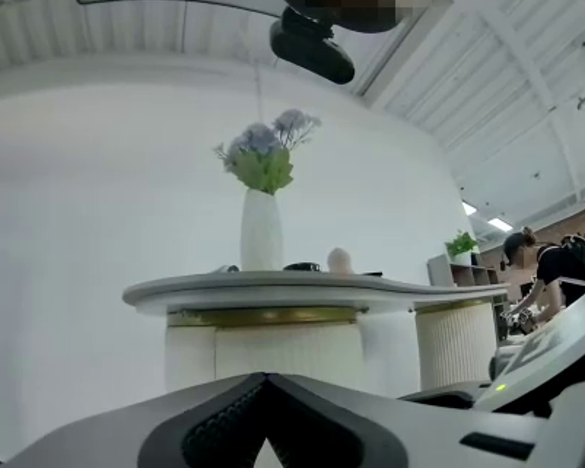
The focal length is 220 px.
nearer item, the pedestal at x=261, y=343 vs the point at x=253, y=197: the pedestal at x=261, y=343
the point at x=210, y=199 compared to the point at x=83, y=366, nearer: the point at x=83, y=366
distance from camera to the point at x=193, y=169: 934 millimetres
